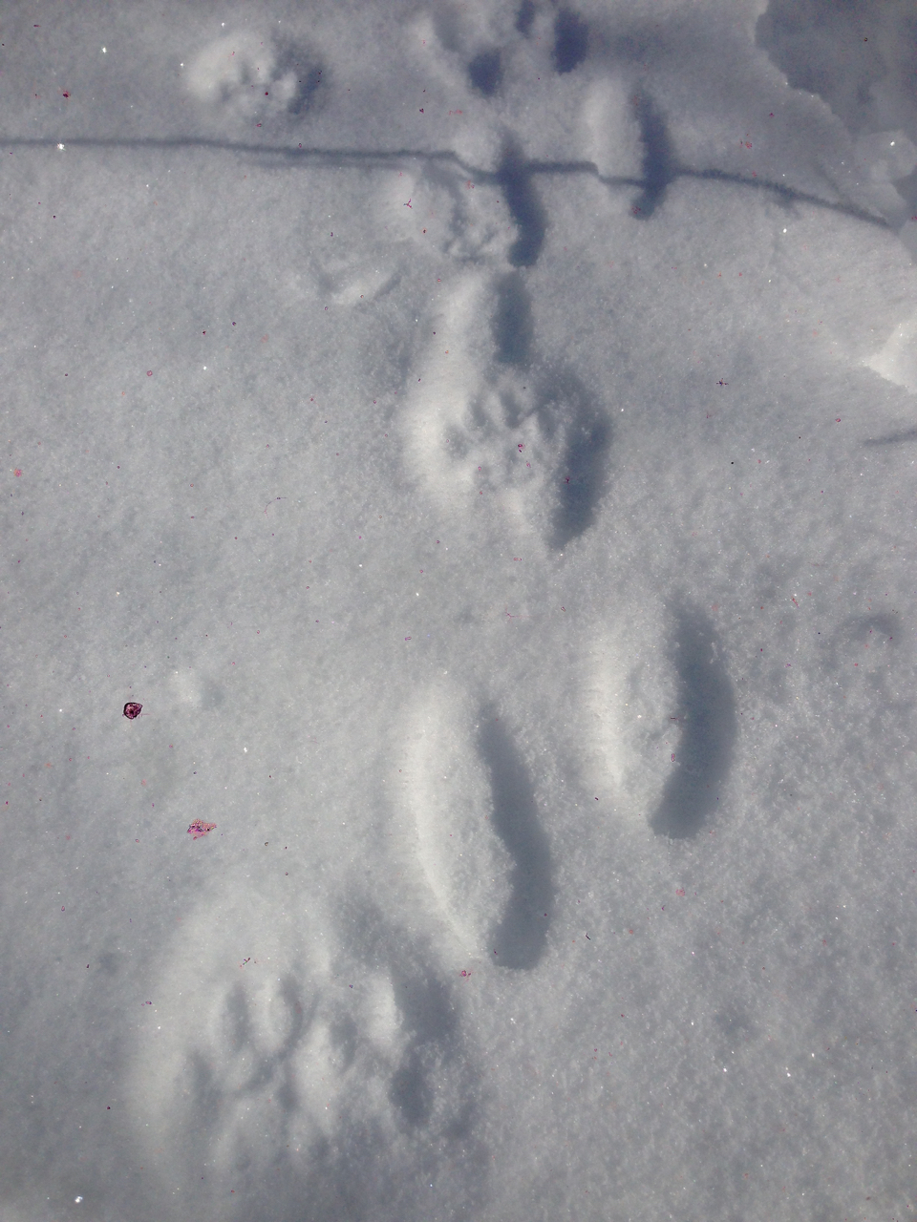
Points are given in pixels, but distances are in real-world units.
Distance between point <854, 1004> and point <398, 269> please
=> 28.5 centimetres
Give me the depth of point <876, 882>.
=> 28.1 centimetres
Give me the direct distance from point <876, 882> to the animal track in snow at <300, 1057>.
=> 19.3 centimetres
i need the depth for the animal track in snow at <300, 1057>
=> 27.7 centimetres
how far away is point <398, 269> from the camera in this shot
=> 30.0 centimetres
